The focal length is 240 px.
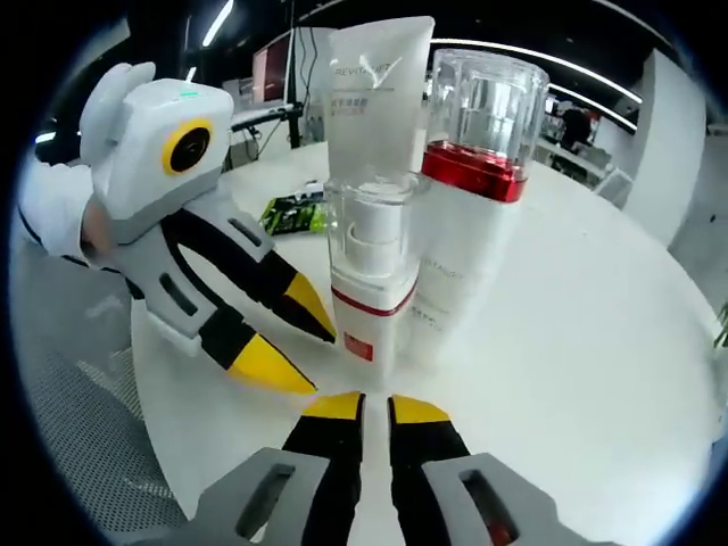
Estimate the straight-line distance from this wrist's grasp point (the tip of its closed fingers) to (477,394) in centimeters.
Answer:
5.7

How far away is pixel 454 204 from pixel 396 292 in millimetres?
36

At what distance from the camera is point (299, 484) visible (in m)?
0.04

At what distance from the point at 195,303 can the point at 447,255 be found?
11.3 cm

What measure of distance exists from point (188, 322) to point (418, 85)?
0.14 meters

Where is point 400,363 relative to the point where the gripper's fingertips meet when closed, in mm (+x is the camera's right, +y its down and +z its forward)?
(3, -3, 26)

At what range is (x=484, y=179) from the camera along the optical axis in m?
0.07

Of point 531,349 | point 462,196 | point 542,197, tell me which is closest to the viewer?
point 462,196

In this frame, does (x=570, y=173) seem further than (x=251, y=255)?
Yes

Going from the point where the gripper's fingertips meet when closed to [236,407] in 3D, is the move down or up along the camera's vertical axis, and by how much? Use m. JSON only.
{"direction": "down", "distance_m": 0.025}

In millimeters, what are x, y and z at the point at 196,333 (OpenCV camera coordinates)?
(-81, 22, 83)

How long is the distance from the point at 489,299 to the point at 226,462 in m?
0.24

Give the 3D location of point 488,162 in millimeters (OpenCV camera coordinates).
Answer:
(34, -38, 63)

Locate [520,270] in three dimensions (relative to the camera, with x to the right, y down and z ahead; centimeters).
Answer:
(15.2, -1.5, 22.7)

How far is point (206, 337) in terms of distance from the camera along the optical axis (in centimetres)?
8.6

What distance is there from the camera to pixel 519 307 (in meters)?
0.19

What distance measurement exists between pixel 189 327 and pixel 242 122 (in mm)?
623

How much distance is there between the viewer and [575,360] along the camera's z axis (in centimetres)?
14.9

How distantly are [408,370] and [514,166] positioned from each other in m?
0.13

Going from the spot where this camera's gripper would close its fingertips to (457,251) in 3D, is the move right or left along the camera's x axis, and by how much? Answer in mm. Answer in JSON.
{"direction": "right", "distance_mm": 18}

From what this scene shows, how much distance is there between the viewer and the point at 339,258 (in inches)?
3.18

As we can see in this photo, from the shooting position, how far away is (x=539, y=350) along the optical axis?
6.23 inches

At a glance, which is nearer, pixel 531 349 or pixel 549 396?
pixel 549 396

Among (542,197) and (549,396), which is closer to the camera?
(549,396)

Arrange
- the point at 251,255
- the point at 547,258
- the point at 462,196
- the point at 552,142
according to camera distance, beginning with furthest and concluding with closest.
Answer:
the point at 552,142
the point at 547,258
the point at 251,255
the point at 462,196

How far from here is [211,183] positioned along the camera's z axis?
105mm

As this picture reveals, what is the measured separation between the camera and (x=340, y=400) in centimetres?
9.4
